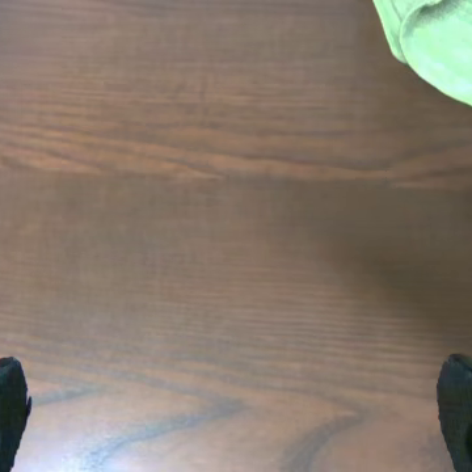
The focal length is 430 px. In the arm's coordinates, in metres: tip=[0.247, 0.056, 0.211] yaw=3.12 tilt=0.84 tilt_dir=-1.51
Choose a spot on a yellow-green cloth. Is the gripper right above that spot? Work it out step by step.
Yellow-green cloth: at (470, 41)
Going straight down, the gripper lands at: (253, 408)
Error right in the image ≈ 0.189 m
Error up in the image ≈ 0.285 m
Image right, in the arm's axes = (cos(yaw), sin(yaw)) = (cos(3.12), sin(3.12)) = (-1.000, 0.022)
Image up, in the arm's axes = (-sin(yaw), cos(yaw)) = (-0.022, -1.000)
Move = error right × image right + error up × image up = 0.189 × (-1.000, 0.022) + 0.285 × (-0.022, -1.000) = (-0.195, -0.281) m
New position = tip + move = (0.247, 0.056) + (-0.195, -0.281) = (0.052, -0.225) m
Distance to move = √((-0.195)² + (-0.281)²) = 0.342 m
Lined up (within 0.02 m)? 0.342 ≥ 0.02, so no
